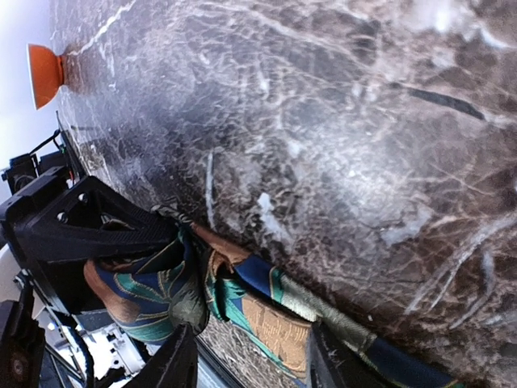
**Question:** With a tolerance of 0.9 inches, is the gripper pointed at the roll near x=141, y=295?
**Answer:** No.

